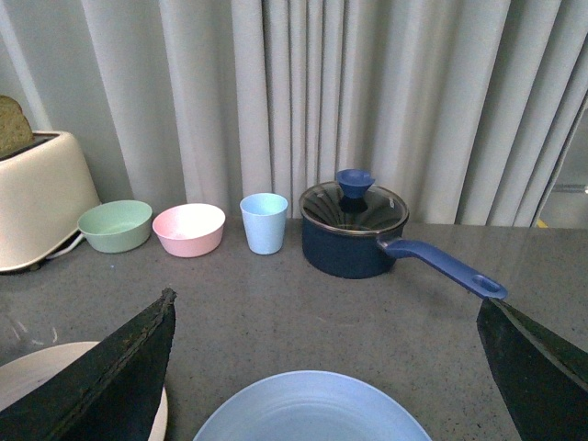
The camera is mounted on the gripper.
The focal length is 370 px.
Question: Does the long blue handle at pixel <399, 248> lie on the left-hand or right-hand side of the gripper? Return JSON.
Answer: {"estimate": "right"}

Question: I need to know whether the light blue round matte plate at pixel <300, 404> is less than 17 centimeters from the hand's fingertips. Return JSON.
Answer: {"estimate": false}

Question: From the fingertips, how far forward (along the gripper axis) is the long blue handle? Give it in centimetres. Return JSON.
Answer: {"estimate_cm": 33.7}

